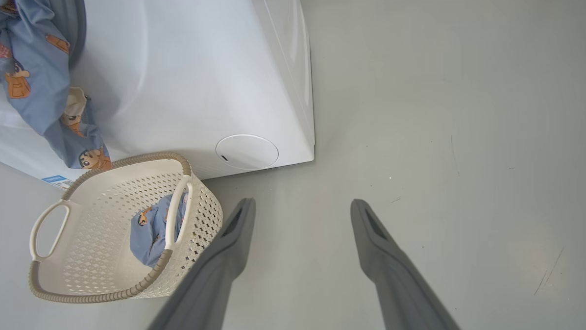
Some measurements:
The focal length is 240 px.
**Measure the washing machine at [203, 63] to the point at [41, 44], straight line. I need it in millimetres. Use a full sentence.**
distance from the washing machine at [203, 63] to the point at [41, 44] is roughly 166 millimeters

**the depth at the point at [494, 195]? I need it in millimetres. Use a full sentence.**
From the viewpoint of this photo, the point at [494, 195] is 335 millimeters away.

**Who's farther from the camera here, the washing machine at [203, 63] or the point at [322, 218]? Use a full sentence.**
Of the washing machine at [203, 63] and the point at [322, 218], the one with the larger depth is the point at [322, 218].

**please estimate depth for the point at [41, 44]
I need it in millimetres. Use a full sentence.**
Along the camera's viewing axis, the point at [41, 44] is 234 millimeters out.

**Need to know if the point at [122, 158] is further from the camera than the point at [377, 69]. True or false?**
false

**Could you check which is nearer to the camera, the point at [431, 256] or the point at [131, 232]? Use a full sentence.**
Comparing the point at [431, 256] and the point at [131, 232], the smaller distance from the camera belongs to the point at [431, 256].

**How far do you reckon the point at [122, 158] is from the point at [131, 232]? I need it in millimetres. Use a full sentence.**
The distance from the point at [122, 158] to the point at [131, 232] is 163 millimeters.

